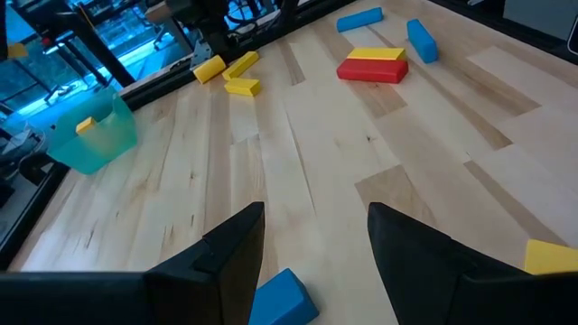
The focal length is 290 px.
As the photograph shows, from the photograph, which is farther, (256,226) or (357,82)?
(357,82)

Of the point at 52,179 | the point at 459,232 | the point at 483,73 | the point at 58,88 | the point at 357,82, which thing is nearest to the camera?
the point at 459,232

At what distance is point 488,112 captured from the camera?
0.271 metres

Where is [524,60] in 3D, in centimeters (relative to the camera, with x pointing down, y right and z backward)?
(-10.8, 23.9, -29.7)

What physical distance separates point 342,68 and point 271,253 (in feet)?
0.877

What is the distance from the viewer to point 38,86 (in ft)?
12.743

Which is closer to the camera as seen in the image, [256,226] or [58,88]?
[256,226]

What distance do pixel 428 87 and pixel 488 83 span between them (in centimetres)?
5.7

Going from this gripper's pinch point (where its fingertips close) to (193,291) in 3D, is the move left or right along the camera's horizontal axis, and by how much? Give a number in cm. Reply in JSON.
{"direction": "left", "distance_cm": 2.6}

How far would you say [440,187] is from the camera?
0.239 m

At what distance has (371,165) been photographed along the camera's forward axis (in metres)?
0.283

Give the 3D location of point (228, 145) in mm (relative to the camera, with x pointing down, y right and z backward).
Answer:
(-27, -87, -405)

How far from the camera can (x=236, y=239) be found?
0.243ft

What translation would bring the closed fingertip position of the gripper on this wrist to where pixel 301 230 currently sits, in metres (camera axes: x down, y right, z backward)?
(0.040, -0.001, -0.154)

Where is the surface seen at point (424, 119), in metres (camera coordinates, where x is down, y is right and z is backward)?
(-0.047, 0.135, -0.296)

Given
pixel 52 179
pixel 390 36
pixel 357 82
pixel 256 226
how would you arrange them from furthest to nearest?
pixel 52 179
pixel 390 36
pixel 357 82
pixel 256 226

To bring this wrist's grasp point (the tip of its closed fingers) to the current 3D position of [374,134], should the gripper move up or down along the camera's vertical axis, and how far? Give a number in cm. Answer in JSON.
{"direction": "up", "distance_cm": 5.1}

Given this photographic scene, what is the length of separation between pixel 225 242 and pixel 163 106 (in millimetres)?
604

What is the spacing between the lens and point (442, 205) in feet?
0.746

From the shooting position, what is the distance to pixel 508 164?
22.8cm

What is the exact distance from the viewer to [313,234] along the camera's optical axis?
0.256 m

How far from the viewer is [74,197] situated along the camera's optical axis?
483 mm

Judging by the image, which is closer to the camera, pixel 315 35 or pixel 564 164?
pixel 564 164

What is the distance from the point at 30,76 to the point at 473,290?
526.2 centimetres

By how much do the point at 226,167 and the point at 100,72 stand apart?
4.305 metres

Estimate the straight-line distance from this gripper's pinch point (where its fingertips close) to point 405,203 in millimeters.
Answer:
157

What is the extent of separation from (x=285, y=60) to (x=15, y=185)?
391.3cm
